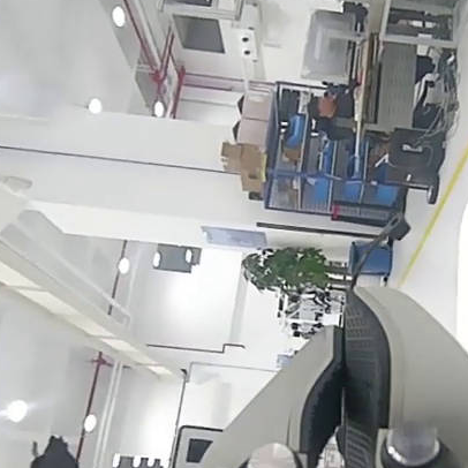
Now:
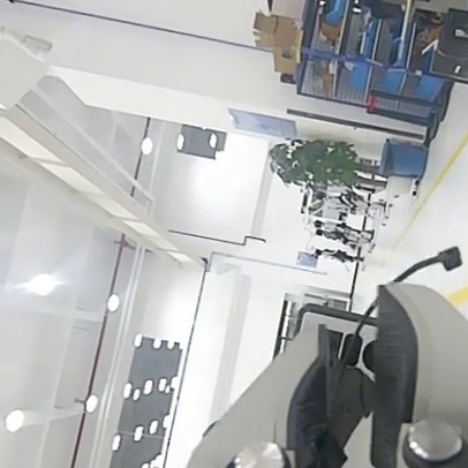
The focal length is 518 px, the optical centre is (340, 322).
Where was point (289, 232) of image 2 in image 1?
[267, 336]
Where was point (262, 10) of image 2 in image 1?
[228, 140]
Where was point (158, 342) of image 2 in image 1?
[137, 461]
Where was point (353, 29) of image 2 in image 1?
[312, 150]
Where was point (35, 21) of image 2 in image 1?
[16, 163]
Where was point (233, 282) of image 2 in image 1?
[213, 390]
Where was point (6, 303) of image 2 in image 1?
out of view
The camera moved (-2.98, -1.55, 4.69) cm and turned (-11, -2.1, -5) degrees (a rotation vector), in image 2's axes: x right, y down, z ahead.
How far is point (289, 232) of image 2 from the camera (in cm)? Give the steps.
Match in image 1: (267, 336)
Lens distortion: small
Corrected for the turn = (267, 336) rotated by (11, 2.1, 5) degrees = (289, 230)
Parallax in y = 230 - 232 = -2 px, too small to triangulate
Estimated depth ≈ 780.8 cm
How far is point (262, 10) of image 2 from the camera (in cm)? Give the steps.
Match in image 1: (228, 140)
Lens distortion: small
Corrected for the turn = (228, 140) rotated by (11, 2.1, 5) degrees = (260, 11)
Parallax in x = 260 - 262 = -2 px, too small to triangulate
Estimated depth ≈ 441.1 cm
